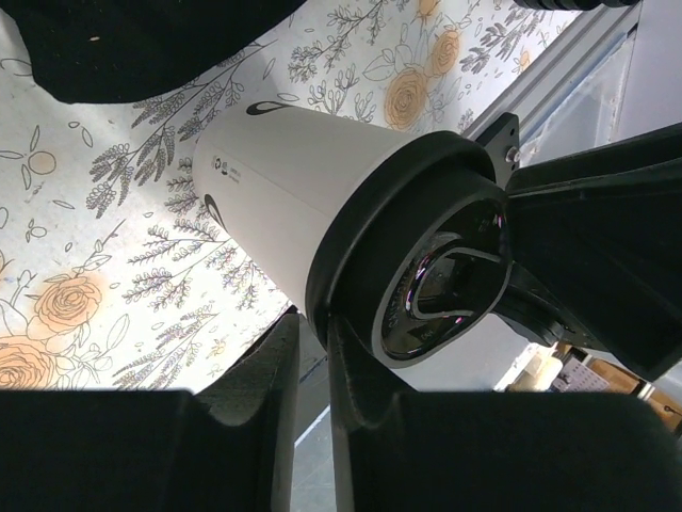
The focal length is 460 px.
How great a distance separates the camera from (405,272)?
0.445 ft

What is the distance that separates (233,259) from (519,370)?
68.5 cm

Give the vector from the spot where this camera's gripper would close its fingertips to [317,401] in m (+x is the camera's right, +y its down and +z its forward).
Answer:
(-0.011, 0.100, 0.227)

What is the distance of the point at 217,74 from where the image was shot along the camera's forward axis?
199 mm

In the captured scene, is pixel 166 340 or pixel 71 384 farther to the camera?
pixel 166 340

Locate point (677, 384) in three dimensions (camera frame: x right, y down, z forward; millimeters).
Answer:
(194, 74, 270)

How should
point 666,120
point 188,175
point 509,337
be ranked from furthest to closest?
point 509,337, point 666,120, point 188,175

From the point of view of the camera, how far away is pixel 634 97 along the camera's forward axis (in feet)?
1.770

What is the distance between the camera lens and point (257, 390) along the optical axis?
0.271ft

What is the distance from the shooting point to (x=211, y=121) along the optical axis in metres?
0.204

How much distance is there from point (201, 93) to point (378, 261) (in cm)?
12.3

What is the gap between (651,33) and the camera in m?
0.480

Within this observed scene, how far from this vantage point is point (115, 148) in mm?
183

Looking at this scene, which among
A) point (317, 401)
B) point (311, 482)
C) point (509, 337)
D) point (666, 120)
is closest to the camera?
point (317, 401)

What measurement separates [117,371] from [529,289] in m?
0.234

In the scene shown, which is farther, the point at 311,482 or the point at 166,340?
the point at 311,482

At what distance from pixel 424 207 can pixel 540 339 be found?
7.65 inches

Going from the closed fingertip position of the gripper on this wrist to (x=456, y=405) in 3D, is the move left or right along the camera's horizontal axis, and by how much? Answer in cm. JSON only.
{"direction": "right", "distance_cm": 1.7}

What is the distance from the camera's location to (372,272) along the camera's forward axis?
13.2 cm

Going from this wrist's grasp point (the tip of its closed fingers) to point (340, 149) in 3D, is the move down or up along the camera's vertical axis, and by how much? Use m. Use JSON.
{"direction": "up", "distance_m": 0.054}

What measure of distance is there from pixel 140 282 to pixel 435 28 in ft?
0.738

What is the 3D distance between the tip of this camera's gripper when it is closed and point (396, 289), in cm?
3.0

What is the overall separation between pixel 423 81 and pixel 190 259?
7.20 inches

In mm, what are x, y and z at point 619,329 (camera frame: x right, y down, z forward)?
(90, 24, 151)

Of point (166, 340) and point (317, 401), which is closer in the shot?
point (166, 340)

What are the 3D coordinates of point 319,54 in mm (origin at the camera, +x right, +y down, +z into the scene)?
(-11, -101, 231)

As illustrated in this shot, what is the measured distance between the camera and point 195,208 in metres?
0.222
